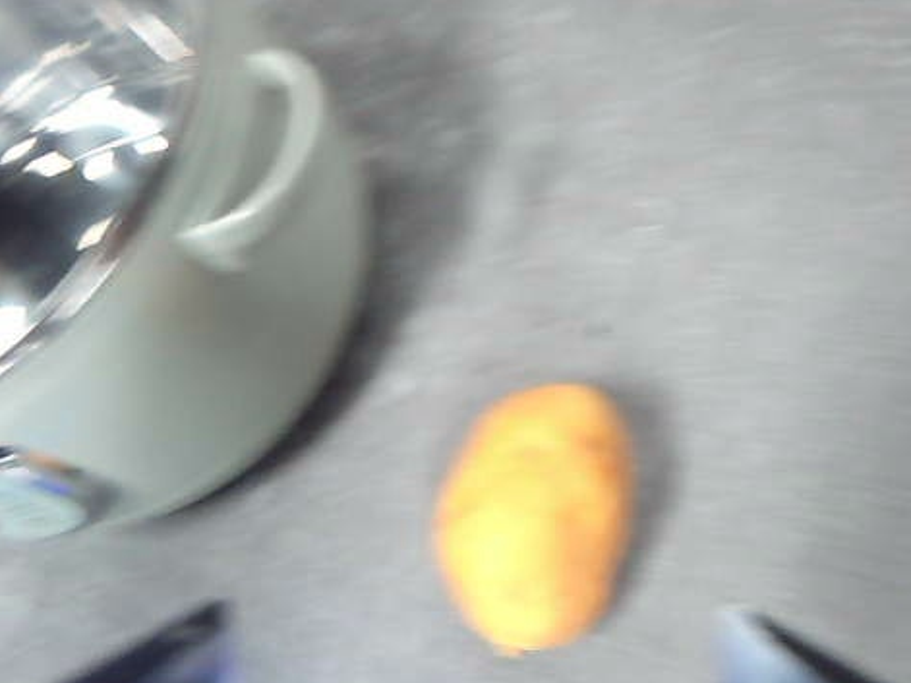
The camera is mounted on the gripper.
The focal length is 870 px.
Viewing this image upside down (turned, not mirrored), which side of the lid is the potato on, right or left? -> Left
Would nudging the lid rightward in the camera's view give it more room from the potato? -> No
